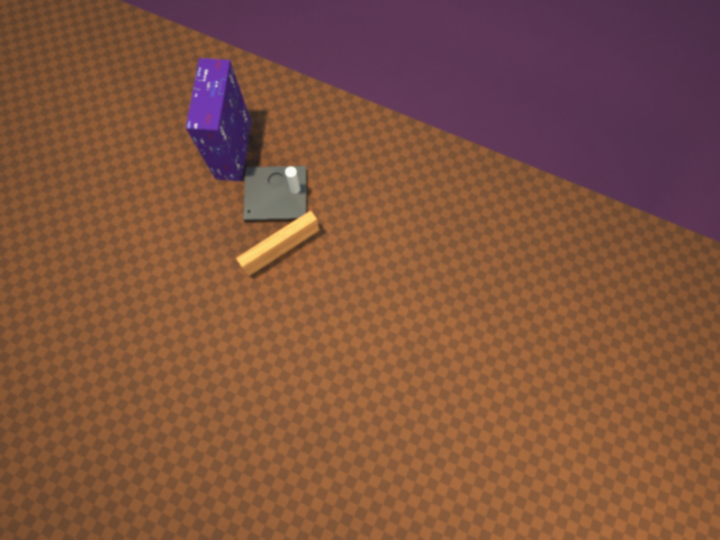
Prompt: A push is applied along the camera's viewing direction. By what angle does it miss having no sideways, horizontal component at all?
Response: Approximately 17 degrees

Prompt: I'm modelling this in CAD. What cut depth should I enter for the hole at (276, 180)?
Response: Approximately 0.6 cm

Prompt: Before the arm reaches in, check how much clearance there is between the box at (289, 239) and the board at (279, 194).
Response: Approximately 0.7 cm

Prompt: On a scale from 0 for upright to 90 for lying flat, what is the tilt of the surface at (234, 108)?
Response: Approximately 0 degrees

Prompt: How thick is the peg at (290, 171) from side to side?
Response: Approximately 1.4 cm

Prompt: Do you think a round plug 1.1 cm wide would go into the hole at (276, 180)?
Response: Yes

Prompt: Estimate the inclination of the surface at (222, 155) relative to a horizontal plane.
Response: Approximately 90 degrees

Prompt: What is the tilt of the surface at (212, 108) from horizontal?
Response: Approximately 0 degrees

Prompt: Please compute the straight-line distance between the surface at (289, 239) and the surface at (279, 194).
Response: Approximately 8.3 cm

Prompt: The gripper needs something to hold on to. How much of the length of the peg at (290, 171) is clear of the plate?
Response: Approximately 5.1 cm

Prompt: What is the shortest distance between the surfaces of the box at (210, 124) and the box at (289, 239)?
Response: Approximately 11.3 cm

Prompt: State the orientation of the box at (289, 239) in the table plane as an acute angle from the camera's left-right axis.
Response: Approximately 35 degrees

